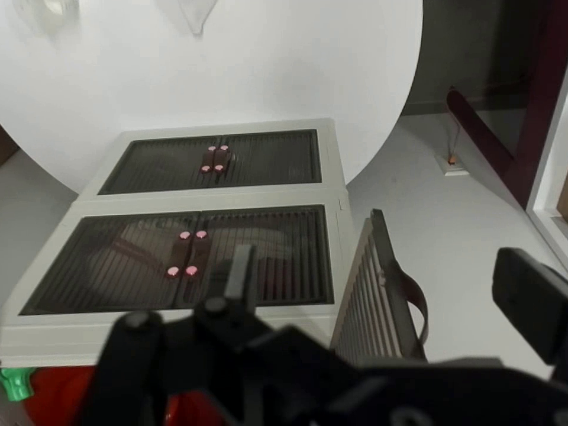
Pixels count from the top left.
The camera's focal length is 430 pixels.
distance from camera to the spot at pixel (251, 217) in centimetres? Roughly is fine. Just the number.
=> 70
Which is nearest the camera out of the spot at pixel (2, 35) and the spot at pixel (252, 403)?
=> spot at pixel (252, 403)
How far is the spot at pixel (126, 147) from me, looking through this camera in centimetres? Roughly is fine. Just the number.
=> 96
